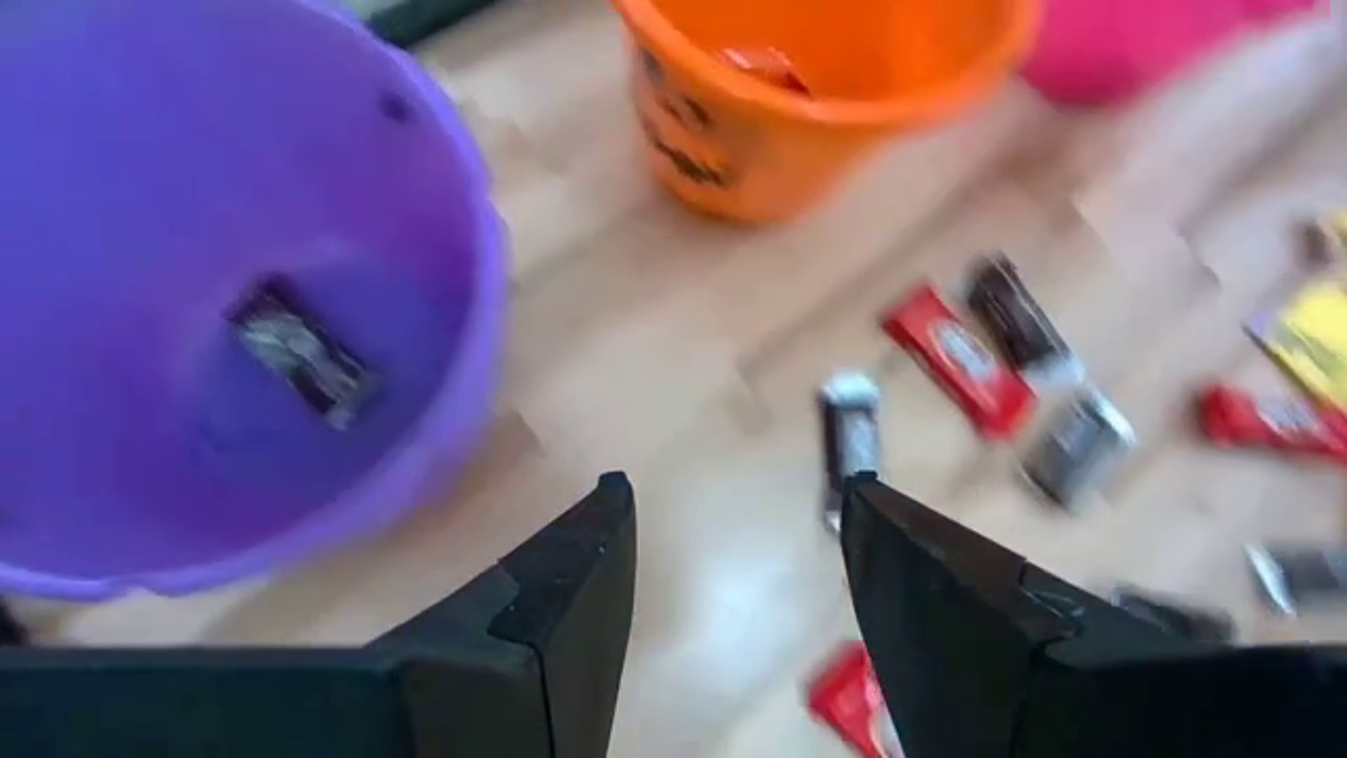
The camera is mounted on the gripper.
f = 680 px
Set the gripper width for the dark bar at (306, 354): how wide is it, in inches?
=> Close to 1.0 in.
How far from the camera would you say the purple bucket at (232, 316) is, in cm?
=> Estimated at 29.2 cm.
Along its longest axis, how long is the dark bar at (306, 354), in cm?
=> I'd guess 7.0 cm.
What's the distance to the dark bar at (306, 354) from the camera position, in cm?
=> It's 29.1 cm away.
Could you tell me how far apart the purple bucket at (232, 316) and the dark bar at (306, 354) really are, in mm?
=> Around 37 mm.
